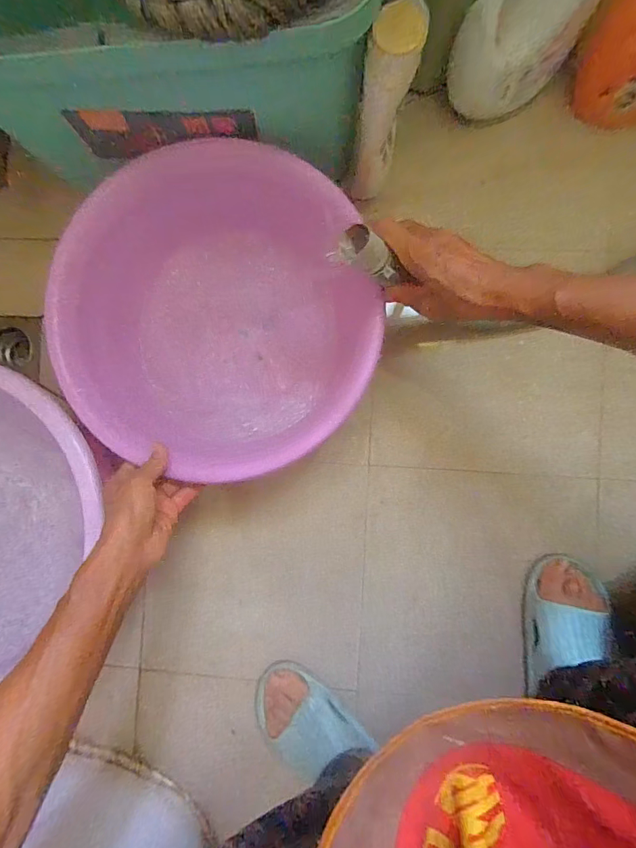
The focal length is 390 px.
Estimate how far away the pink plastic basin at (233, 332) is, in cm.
48.6
